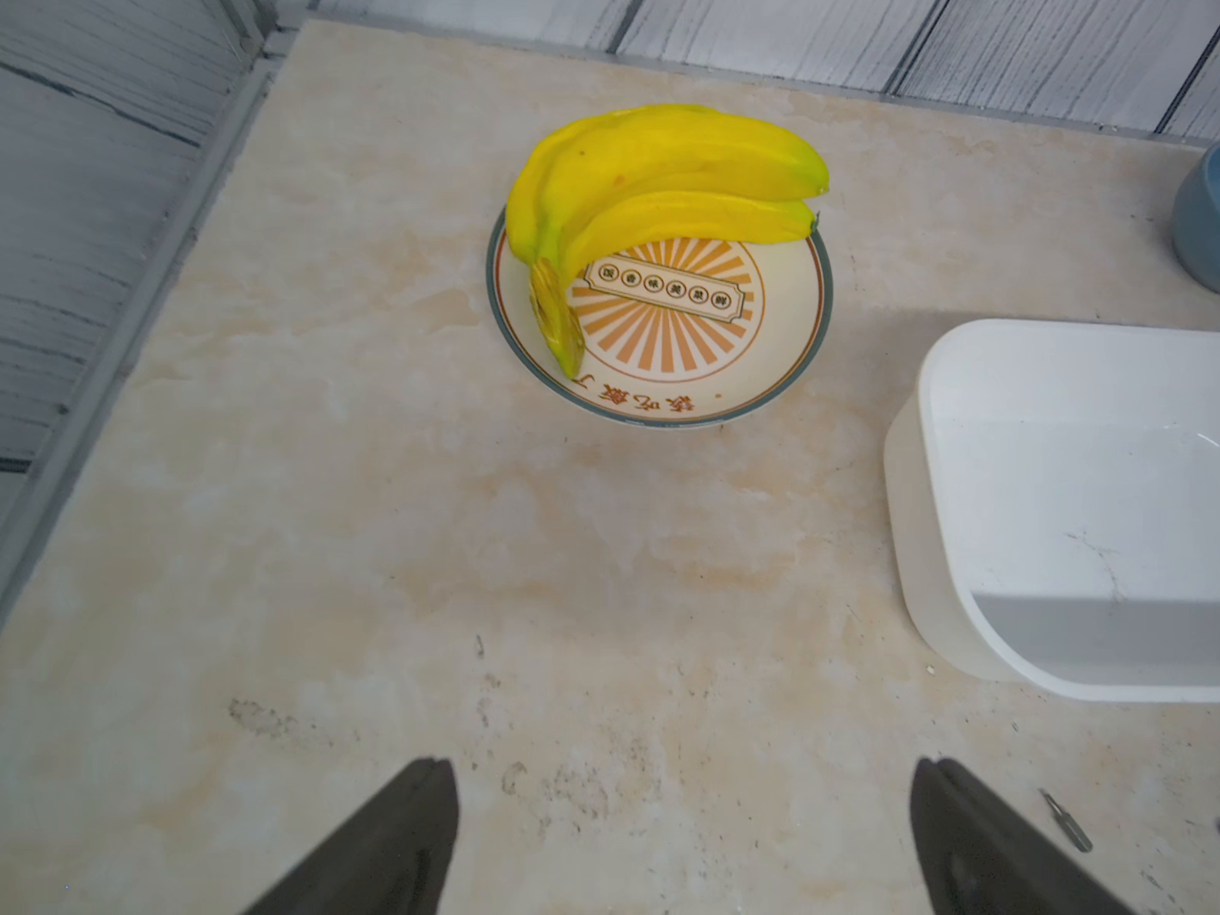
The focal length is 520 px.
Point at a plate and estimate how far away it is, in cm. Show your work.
Location: (703, 316)
Edge pixels: (495, 315), (824, 333)
Apparent size = sqrt((824 - 495)^2 + (333 - 315)^2) = 329 px
Real size ≈ 18.4 cm
Distance = focal length * real size / apparent size = 520 * 18.4 / 329 = 29.1 cm
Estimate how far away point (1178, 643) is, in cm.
26.4
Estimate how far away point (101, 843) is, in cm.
20.4
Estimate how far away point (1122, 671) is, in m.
0.26
